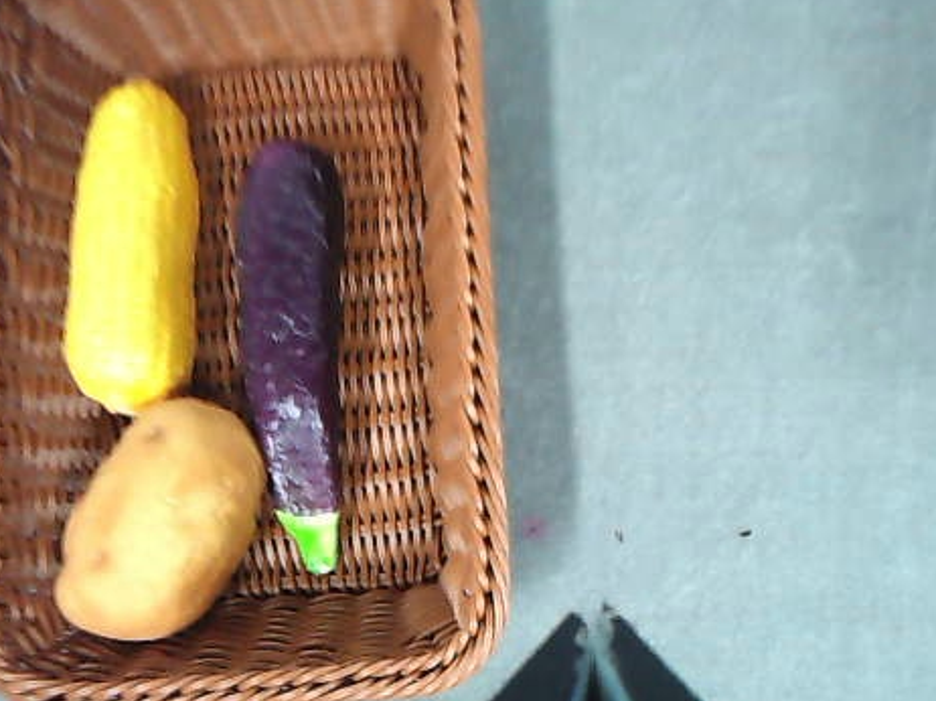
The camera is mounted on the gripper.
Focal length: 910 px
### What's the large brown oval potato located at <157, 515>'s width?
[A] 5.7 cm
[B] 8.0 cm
A

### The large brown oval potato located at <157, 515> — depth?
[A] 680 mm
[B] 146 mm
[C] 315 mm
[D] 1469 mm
C

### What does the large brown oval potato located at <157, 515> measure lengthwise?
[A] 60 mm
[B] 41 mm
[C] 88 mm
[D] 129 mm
C

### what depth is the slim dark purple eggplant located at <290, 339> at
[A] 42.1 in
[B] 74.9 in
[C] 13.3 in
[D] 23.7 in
C

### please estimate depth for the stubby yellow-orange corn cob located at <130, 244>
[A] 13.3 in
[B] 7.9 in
A

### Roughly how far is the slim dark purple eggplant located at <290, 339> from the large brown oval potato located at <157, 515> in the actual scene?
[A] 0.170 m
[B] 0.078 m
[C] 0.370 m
B

